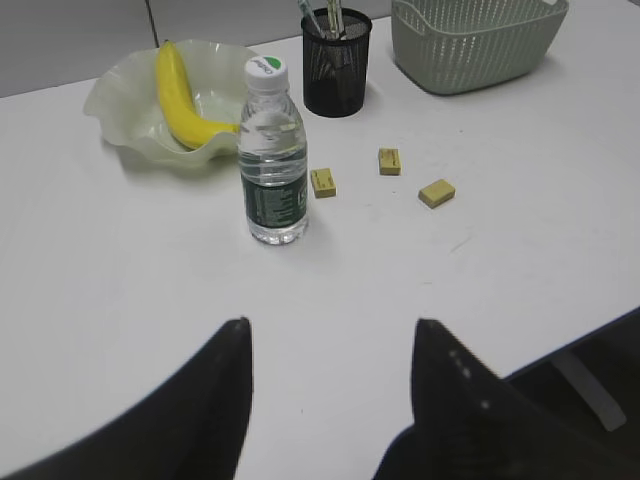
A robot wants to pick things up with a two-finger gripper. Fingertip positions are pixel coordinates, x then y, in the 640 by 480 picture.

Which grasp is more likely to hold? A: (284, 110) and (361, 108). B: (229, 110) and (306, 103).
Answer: B

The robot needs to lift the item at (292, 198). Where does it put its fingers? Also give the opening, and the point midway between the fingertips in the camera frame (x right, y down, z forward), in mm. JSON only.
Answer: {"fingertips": [[229, 110], [306, 106]], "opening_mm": 57, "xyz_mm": [-39, -85, 365]}

